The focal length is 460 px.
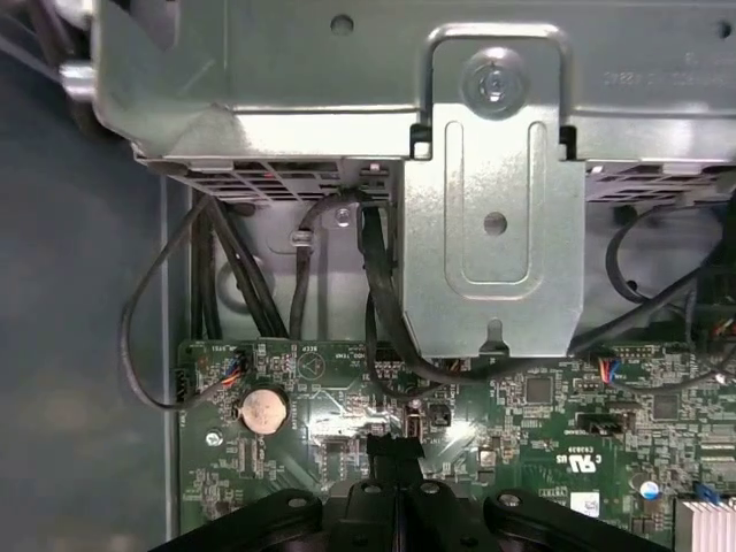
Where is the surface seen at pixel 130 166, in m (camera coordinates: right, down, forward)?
(-0.088, -0.043, 0.166)

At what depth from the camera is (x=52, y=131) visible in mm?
124

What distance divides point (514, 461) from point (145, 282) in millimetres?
175

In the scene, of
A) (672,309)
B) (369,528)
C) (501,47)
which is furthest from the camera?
(672,309)

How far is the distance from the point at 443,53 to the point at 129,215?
0.405ft

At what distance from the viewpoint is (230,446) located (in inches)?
8.10

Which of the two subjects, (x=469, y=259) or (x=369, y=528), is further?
(x=469, y=259)

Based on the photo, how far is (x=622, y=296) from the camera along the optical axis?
195 mm

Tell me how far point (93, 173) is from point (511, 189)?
12.8cm

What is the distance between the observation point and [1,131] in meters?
0.107

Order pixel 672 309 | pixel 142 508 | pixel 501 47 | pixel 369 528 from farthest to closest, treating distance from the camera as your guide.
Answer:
1. pixel 672 309
2. pixel 142 508
3. pixel 501 47
4. pixel 369 528

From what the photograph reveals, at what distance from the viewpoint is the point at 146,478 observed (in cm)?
18.1

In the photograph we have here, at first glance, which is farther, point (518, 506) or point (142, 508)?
point (142, 508)

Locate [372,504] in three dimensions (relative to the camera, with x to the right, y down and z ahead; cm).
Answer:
(0.1, 5.0, 10.2)

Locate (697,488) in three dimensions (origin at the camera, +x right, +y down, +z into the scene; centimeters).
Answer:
(14.9, 9.4, 20.4)

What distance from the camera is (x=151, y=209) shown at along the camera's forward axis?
0.183 meters

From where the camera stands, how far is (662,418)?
0.672ft

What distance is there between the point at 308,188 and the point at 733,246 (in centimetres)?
14.6

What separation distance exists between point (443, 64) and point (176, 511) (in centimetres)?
21.1

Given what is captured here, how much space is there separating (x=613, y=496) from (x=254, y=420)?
0.548 ft

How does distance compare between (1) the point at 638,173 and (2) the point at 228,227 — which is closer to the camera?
(1) the point at 638,173

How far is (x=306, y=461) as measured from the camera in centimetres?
20.6

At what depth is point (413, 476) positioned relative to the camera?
4.81 inches
